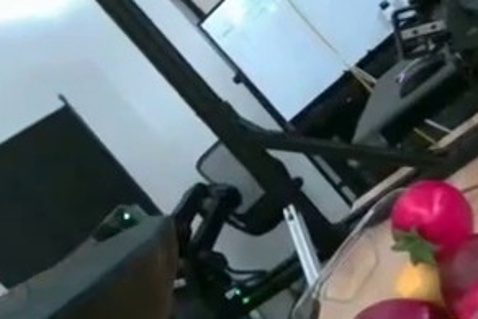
the red tomato @ (431, 218) width, estimated	0.065m
